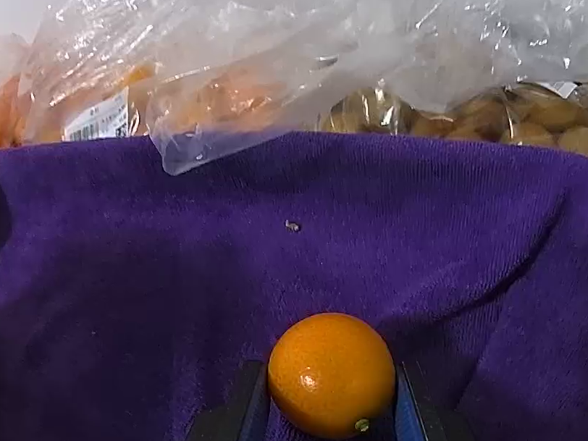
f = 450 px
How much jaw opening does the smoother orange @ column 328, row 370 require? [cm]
3.1
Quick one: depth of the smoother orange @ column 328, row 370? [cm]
10.5
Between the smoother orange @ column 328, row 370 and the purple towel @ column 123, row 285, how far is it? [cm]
11.4
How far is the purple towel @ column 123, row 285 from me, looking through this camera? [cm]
17.6
